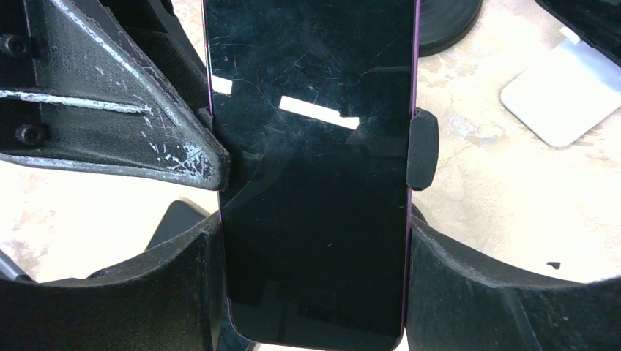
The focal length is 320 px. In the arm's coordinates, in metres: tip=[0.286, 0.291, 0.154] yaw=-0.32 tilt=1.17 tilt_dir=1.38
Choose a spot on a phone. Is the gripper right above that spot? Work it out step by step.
Phone: pixel (311, 58)
Spot straight below the gripper: (313, 213)
Gap right in the image ≈ 0.019 m
Gap up in the image ≈ 0.041 m
Image right, in the arm's axes = (cos(yaw), sin(yaw)) = (cos(-0.32), sin(-0.32)) = (0.949, -0.315)
Image up, in the arm's axes = (-sin(yaw), cos(yaw)) = (0.315, 0.949)
Move = gap right · image right + gap up · image up = 0.019 · (0.949, -0.315) + 0.041 · (0.315, 0.949) = (0.031, 0.033) m
Target = tip + move = (0.286, 0.291) + (0.031, 0.033) = (0.317, 0.324) m
Length of the move = √(0.031² + 0.033²) = 0.045 m
Lined up (within 0.02 m)? 0.045 ≥ 0.02, so no
